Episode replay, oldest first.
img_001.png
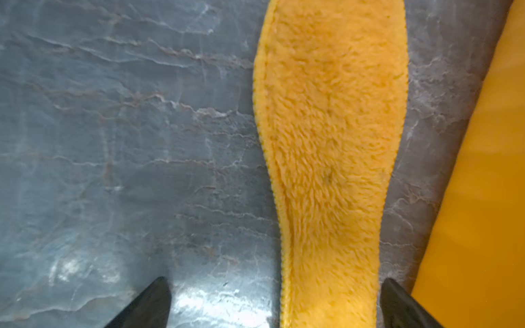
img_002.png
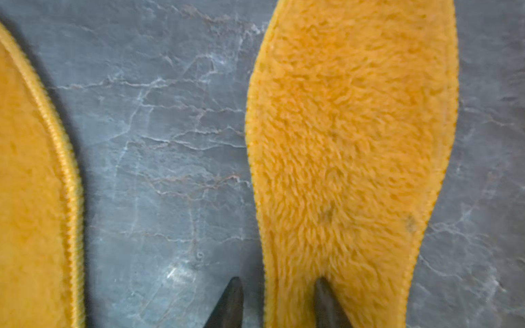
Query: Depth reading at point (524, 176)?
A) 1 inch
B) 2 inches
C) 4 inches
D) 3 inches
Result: D
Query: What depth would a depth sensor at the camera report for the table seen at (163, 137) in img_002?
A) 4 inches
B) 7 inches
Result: A
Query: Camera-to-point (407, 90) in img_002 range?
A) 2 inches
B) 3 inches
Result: B
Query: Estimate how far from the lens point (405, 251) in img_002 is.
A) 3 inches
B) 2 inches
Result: A
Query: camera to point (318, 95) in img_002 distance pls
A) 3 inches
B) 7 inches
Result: A
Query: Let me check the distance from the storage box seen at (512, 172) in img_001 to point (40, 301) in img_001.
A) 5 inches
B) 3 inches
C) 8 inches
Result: C
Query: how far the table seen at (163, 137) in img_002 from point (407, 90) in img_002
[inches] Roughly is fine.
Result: 4 inches
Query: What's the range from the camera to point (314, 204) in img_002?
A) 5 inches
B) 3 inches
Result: B
